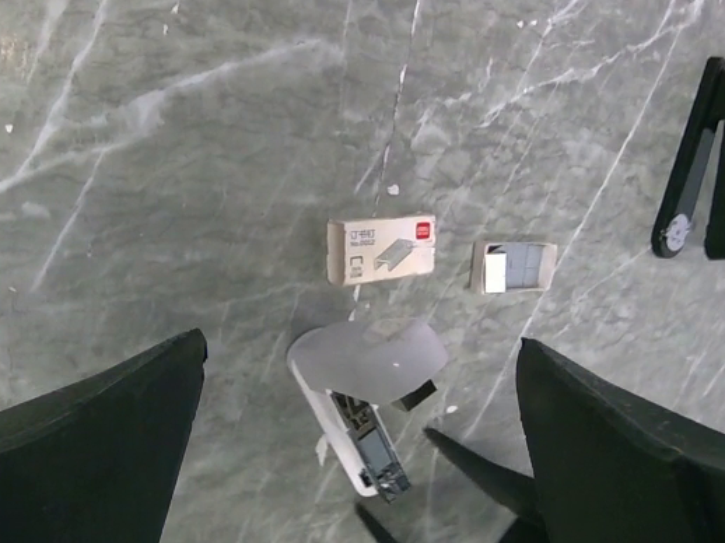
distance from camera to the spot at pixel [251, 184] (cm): 24.3
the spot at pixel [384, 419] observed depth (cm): 30.9
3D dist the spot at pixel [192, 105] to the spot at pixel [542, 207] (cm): 21.7
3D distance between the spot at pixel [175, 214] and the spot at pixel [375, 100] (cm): 10.9
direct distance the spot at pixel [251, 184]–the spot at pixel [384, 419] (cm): 15.1
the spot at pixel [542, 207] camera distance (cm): 34.0
